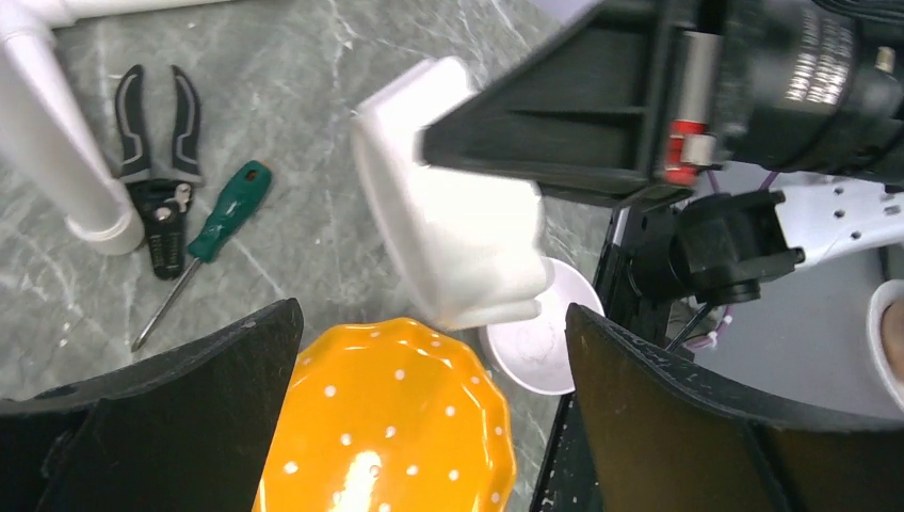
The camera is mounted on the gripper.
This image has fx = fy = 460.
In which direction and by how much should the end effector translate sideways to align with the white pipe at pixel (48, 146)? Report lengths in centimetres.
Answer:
left 16.9 centimetres
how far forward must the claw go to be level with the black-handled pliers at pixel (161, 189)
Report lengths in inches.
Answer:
6.7 inches
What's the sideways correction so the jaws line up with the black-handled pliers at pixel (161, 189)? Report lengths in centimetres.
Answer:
left 21.1 centimetres
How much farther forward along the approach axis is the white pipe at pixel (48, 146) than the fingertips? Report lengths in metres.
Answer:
0.079 metres
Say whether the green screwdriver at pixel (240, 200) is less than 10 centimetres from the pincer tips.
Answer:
no
